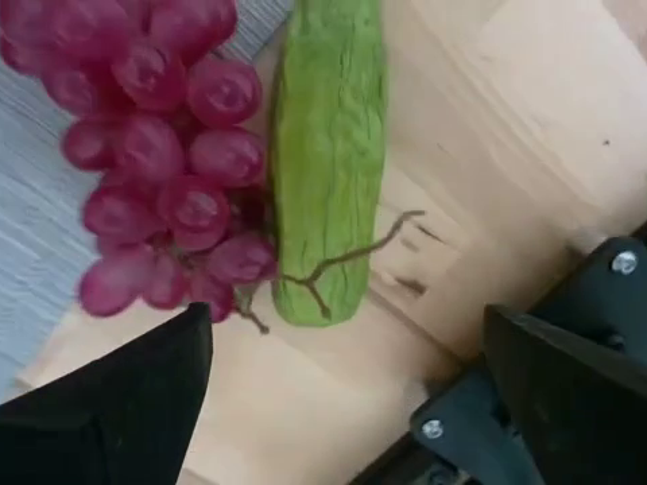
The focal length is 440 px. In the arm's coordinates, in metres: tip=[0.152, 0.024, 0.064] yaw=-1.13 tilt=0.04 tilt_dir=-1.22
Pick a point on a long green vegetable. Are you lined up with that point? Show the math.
Long green vegetable: at (326, 148)
Going straight down, the gripper lands at: (341, 257)
Error right in the image ≈ -0.005 m
Error up in the image ≈ 0.037 m
Image right, in the arm's axes = (cos(yaw), sin(yaw)) = (cos(-1.13), sin(-1.13)) = (0.427, -0.904)
Image up, in the arm's axes = (-sin(yaw), cos(yaw)) = (0.904, 0.427)
Move = error right * image right + error up * image up = -0.005 * (0.427, -0.904) + 0.037 * (0.904, 0.427) = (0.031, 0.020) m
New position = tip + move = (0.152, 0.024) + (0.031, 0.020) = (0.183, 0.044) m
Distance to move = sqrt(0.031^2 + 0.020^2) = 0.037 m
Lined up (within 0.02 m)? 0.037 >= 0.02, so no
